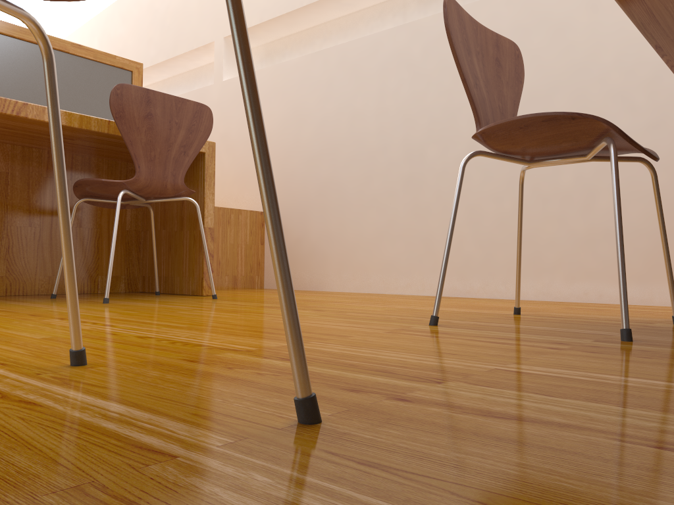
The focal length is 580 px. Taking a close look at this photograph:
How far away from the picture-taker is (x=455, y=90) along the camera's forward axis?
2428mm

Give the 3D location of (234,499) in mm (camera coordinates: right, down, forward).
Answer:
(-50, 120, 284)

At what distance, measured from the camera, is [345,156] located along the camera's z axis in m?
2.81

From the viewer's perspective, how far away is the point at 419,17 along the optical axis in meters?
2.81

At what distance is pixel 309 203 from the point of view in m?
2.95

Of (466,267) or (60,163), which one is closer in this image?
(60,163)

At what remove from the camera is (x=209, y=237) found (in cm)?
228

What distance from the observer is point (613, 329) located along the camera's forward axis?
3.70 feet

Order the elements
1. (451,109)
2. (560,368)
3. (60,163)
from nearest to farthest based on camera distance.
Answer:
(60,163) → (560,368) → (451,109)

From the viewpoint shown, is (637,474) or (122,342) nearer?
(637,474)

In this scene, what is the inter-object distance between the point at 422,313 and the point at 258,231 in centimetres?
179

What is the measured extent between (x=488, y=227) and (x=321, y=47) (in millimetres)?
1540

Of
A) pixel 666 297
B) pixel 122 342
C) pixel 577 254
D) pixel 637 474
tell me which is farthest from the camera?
pixel 577 254

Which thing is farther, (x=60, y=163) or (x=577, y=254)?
(x=577, y=254)

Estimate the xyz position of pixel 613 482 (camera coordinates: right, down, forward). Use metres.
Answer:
(0.15, 0.12, 0.31)

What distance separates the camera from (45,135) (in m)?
2.00

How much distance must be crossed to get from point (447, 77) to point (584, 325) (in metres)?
1.53

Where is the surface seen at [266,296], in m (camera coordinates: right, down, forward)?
(-0.28, 0.17, 2.31)

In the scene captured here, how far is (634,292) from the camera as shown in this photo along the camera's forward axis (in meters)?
1.97

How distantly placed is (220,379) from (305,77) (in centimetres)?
261

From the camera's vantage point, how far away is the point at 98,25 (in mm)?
4427

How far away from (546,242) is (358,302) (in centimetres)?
77

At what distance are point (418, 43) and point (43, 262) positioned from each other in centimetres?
179
